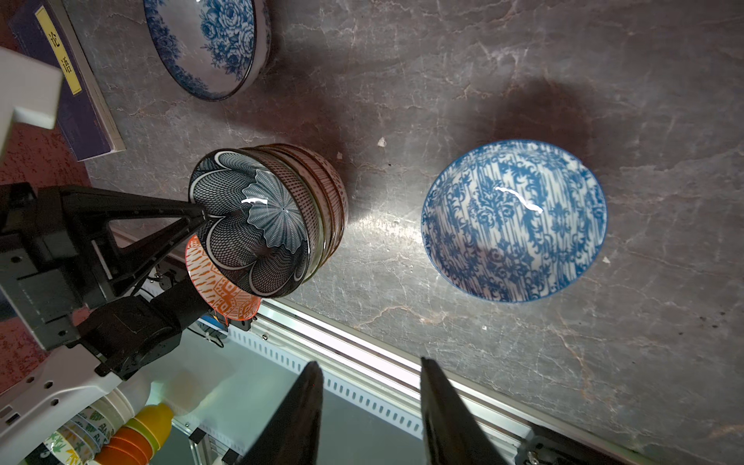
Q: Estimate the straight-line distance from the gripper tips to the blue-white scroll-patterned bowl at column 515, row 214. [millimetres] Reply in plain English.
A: Straight-line range from the fingertips to the blue-white scroll-patterned bowl at column 515, row 214: 193 millimetres.
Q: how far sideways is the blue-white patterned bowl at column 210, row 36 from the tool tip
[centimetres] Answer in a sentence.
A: The lateral offset of the blue-white patterned bowl at column 210, row 36 from the gripper fingertips is 15.9 centimetres to the left.
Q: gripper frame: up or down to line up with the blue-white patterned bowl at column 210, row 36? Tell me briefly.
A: Shift up.
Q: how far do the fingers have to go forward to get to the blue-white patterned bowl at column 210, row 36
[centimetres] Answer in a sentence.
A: Moving straight along its axis, the tool tip reaches the level of the blue-white patterned bowl at column 210, row 36 after 24.7 centimetres.
